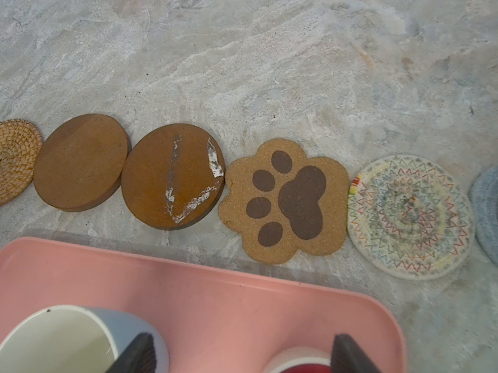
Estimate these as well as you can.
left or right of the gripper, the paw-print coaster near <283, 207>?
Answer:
right
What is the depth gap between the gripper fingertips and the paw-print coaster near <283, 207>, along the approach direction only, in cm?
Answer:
18.7 cm
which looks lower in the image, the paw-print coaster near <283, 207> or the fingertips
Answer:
the fingertips
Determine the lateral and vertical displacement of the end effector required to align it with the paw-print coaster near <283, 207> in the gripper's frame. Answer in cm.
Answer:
right 3.5 cm, then down 6.3 cm
